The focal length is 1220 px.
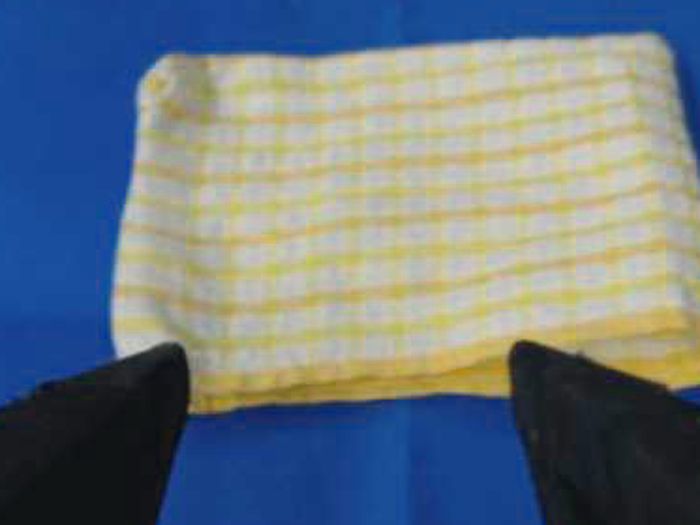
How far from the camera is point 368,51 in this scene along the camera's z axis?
1.499 feet

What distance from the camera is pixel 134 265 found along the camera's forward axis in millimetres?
379

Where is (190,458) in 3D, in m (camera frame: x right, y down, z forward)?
(-0.047, 0.058, 0.356)

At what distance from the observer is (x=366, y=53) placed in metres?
0.440

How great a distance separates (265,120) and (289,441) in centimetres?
12.3

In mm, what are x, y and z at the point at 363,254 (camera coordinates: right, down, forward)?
(4, -3, 383)

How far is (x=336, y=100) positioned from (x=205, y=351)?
0.111 meters

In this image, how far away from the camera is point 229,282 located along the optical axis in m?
0.384

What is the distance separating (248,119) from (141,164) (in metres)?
0.043

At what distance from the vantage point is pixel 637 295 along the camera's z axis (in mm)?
348

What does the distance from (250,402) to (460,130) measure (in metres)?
0.120

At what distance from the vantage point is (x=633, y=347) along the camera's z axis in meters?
0.349

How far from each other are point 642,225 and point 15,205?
213 mm

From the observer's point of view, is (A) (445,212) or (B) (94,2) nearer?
(A) (445,212)

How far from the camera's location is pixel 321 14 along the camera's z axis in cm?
47.4

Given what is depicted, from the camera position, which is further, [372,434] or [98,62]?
[98,62]

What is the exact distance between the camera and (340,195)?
15.74 inches

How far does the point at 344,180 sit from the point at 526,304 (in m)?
0.082

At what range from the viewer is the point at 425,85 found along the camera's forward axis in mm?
427

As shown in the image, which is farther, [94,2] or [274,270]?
[94,2]

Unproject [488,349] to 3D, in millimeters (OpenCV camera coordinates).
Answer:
(40, 25, 350)
